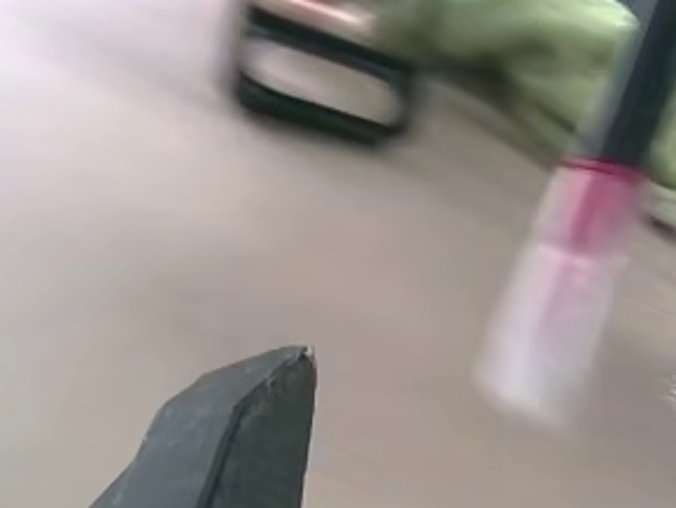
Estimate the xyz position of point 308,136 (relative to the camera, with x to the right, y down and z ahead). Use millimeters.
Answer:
(-9, -44, 359)

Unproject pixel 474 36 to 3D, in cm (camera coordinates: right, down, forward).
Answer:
(6.4, -10.0, 43.0)

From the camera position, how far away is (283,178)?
12.79 inches

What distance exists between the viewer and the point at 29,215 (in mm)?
256

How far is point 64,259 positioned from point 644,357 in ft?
0.629

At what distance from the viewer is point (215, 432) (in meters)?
0.076

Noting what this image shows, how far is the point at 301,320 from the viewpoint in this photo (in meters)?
0.260

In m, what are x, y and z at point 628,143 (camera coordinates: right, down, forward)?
(0.054, -0.021, 0.169)

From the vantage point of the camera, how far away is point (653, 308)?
0.351 meters

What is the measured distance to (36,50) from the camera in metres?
0.332

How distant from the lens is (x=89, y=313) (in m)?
0.233

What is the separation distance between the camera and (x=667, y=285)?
0.375 m

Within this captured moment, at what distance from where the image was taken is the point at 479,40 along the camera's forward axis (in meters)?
0.432
